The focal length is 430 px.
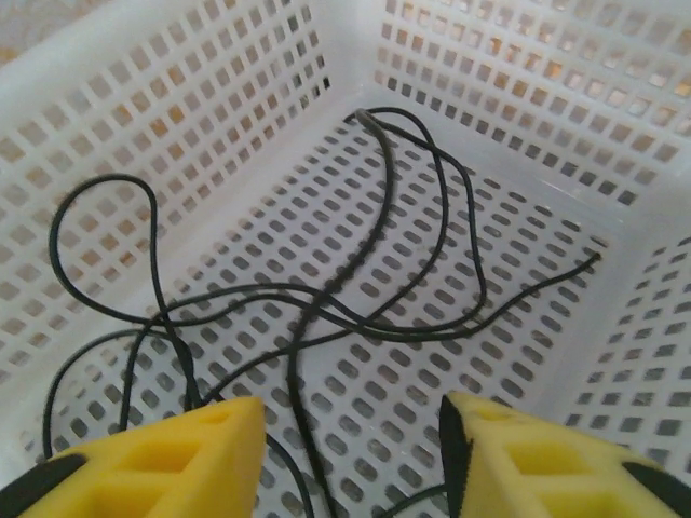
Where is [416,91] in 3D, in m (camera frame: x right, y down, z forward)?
(0.046, -0.101, 0.254)

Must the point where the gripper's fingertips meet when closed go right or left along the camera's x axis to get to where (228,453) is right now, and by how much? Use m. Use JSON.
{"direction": "left", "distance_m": 0.022}

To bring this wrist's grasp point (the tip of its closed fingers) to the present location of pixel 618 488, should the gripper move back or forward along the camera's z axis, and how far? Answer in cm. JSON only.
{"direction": "back", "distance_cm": 3.7}

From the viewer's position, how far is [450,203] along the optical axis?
234 millimetres

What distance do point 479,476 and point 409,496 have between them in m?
0.119

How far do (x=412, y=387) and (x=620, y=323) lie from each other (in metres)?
0.096

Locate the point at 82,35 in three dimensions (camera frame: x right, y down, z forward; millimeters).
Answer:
(-98, -86, 160)

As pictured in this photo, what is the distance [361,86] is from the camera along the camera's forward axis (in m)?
0.268

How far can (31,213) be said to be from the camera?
169 mm

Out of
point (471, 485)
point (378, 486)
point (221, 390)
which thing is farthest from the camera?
point (221, 390)

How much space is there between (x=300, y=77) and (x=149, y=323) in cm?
15.8

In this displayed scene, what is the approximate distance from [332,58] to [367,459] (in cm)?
21.9

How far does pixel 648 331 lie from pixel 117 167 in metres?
0.231

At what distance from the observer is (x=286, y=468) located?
176 mm

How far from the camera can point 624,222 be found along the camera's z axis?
217mm

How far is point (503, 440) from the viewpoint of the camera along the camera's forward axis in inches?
2.73

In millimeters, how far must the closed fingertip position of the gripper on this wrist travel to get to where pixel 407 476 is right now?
100

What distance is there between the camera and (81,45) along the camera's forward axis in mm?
160

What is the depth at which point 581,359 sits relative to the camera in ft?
0.619

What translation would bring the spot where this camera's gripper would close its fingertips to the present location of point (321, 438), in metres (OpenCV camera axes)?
(-0.009, 0.042, 0.088)

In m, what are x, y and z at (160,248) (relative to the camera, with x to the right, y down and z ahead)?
(-0.093, -0.006, 0.218)

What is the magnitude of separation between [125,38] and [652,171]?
241mm

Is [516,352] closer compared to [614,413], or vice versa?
[614,413]

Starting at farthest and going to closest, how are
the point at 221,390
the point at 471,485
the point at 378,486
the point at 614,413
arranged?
the point at 221,390 → the point at 378,486 → the point at 614,413 → the point at 471,485

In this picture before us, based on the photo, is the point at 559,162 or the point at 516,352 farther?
the point at 559,162

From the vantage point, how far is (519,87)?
0.217 meters
